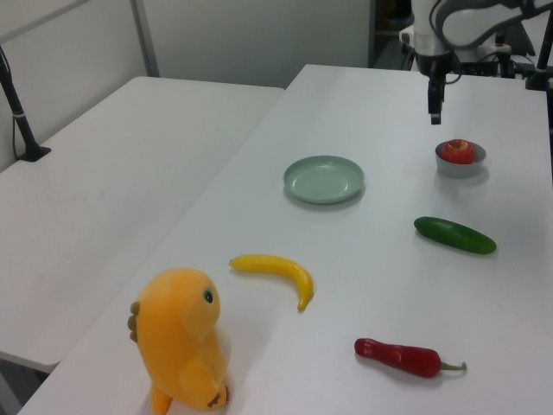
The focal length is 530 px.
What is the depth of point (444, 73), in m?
1.138
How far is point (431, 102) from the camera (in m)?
1.150
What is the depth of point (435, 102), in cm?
114.7
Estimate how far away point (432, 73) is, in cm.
113.9
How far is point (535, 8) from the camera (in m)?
0.886
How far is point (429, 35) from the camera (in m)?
1.077
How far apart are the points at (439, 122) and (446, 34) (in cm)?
27.4
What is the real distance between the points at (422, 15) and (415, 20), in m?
0.034
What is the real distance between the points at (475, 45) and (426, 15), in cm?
13.6
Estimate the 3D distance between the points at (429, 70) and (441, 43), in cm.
6.9
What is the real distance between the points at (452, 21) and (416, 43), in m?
0.173
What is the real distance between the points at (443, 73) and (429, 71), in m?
0.030
